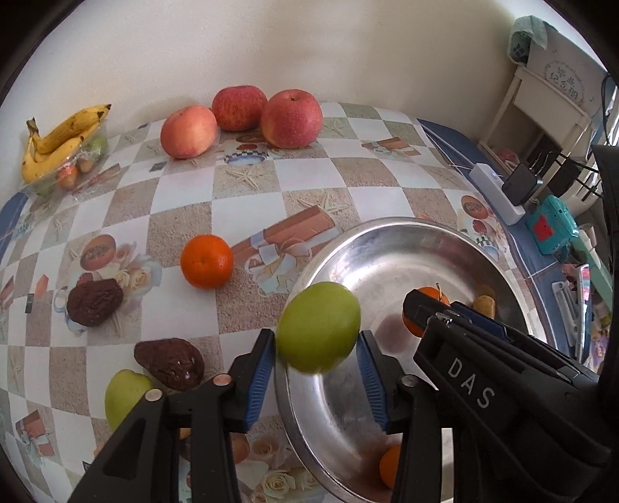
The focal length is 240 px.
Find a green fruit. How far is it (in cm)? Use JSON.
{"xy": [319, 325], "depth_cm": 9.8}
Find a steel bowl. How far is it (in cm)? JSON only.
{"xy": [381, 259], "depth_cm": 19.1}
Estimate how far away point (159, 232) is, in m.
0.18
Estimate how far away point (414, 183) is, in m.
0.25
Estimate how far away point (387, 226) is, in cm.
17.9
